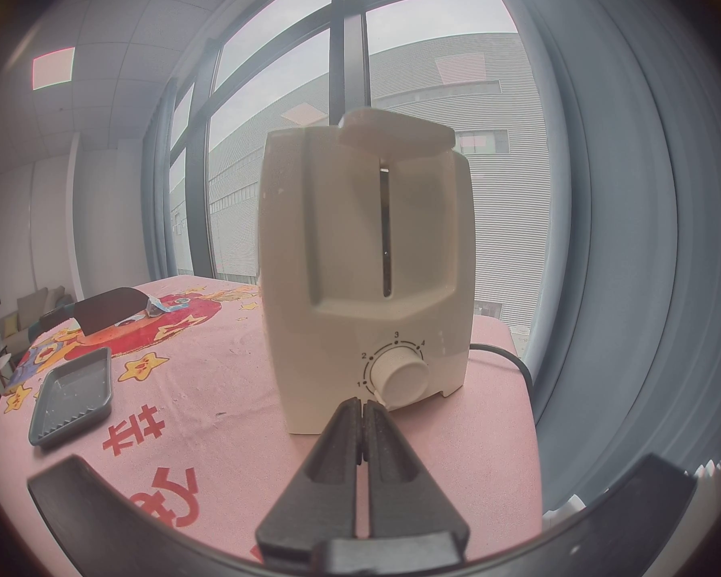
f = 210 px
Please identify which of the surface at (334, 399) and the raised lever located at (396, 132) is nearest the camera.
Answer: the raised lever located at (396, 132)
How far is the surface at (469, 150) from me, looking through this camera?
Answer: 47.5 centimeters
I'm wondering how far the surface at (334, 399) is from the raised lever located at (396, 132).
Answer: 12.3 centimeters
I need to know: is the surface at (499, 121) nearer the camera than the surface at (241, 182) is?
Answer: yes
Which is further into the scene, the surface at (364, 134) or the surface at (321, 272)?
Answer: the surface at (321, 272)
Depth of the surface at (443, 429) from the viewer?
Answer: 10.4 centimeters
